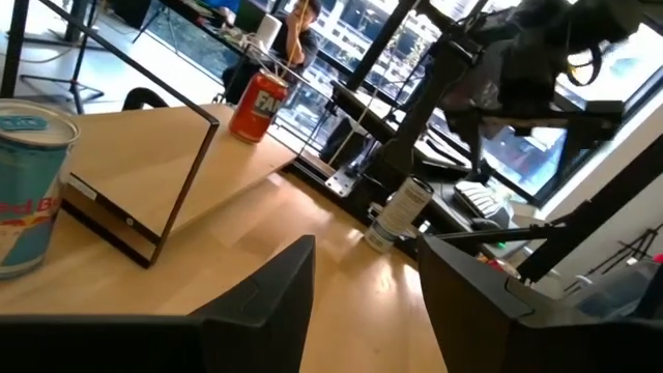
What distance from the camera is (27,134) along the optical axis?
21.3 centimetres

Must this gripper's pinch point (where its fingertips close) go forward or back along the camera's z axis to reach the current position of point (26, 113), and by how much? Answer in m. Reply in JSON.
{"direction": "forward", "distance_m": 0.117}

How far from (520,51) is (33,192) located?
0.455 metres

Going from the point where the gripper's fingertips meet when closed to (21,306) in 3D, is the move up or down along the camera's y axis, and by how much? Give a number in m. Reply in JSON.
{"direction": "down", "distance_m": 0.070}

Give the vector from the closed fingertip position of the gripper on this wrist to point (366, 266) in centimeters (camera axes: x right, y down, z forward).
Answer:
(4.5, 11.4, 47.2)

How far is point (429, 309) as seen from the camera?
9.5 cm

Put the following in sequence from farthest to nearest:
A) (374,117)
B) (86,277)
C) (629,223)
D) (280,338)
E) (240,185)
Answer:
(629,223)
(374,117)
(240,185)
(86,277)
(280,338)

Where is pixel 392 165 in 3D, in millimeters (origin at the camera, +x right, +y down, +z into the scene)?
(115, -49, 670)

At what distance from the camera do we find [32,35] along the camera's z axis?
7.341 feet

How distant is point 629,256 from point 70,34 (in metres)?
5.082

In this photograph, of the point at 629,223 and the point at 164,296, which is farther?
the point at 629,223

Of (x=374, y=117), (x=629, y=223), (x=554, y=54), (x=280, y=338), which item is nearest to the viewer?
(x=280, y=338)

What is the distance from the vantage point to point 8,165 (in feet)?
0.696

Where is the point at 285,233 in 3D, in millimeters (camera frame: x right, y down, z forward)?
(-77, 68, 526)

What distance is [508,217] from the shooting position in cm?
122.4

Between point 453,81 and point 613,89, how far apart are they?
137.45 inches

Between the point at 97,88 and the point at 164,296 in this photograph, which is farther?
the point at 97,88

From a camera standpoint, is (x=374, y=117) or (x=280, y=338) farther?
(x=374, y=117)

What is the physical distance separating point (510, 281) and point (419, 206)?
0.547 meters

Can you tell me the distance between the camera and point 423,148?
108.5 cm

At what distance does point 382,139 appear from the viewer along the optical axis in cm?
103.7

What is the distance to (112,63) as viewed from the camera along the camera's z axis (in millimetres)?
2571

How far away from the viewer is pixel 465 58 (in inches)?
25.05

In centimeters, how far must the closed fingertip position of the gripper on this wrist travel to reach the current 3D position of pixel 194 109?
22.0

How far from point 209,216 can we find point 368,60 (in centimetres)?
90.7

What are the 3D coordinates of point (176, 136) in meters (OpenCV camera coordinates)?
(-0.230, -0.078, 0.487)

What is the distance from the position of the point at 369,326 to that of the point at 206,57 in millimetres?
3427
